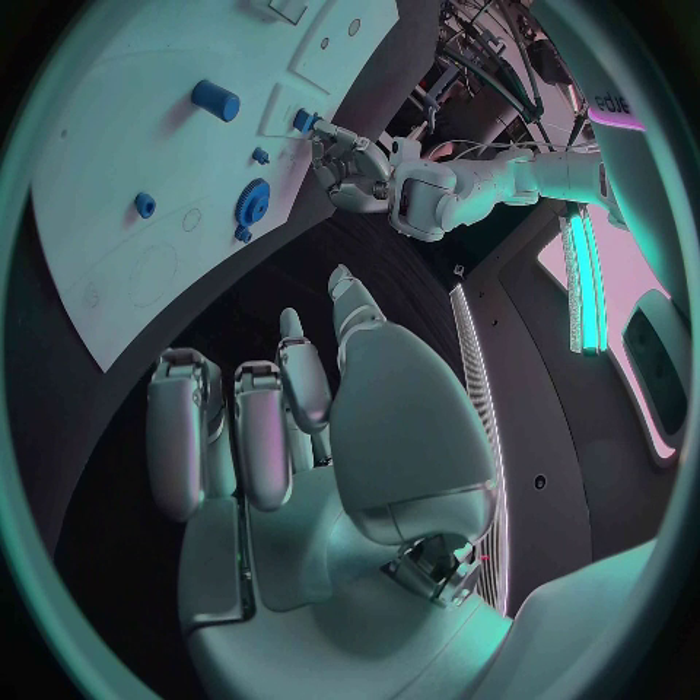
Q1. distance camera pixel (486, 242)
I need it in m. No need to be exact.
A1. 2.6

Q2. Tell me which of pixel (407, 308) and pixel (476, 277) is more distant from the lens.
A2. pixel (476, 277)

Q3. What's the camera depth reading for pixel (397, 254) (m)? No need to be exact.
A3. 2.0

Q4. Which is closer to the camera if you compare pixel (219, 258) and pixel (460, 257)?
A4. pixel (219, 258)

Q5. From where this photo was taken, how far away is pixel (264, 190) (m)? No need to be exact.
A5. 0.2

